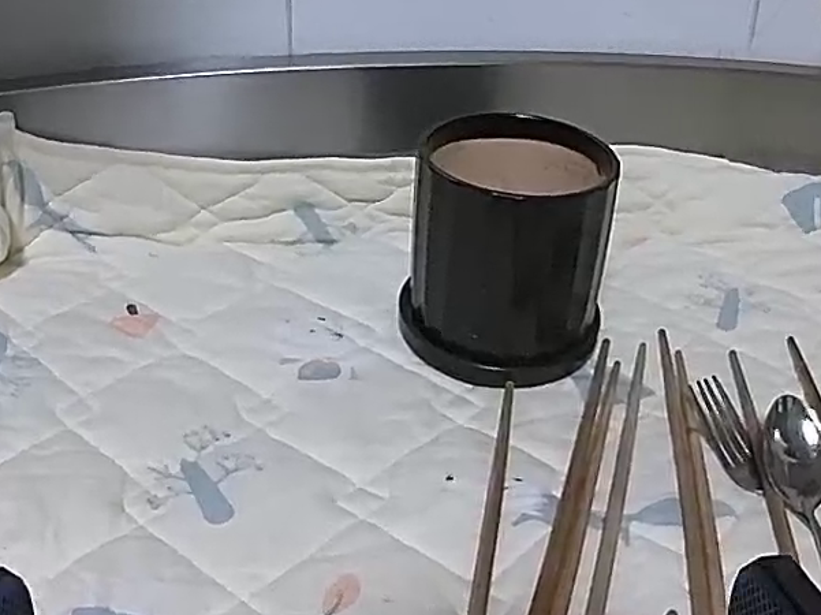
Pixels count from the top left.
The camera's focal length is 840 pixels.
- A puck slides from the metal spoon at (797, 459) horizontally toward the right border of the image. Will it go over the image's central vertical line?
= no
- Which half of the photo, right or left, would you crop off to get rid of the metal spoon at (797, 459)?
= right
